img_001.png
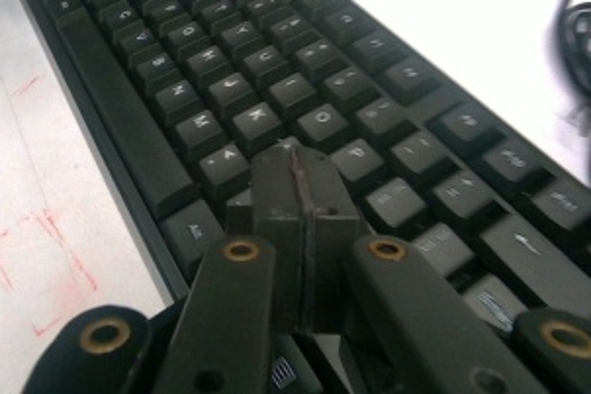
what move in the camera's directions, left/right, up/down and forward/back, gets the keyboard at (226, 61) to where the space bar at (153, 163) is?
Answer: left: 2.4 cm; down: 4.1 cm; back: 2.2 cm
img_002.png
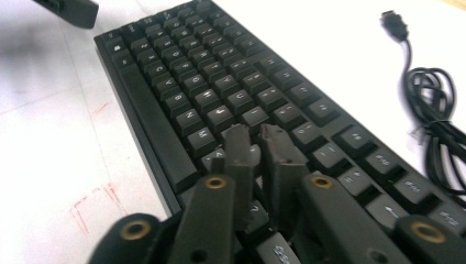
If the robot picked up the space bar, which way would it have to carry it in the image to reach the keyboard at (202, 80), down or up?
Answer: up
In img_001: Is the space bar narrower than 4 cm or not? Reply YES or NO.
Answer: YES
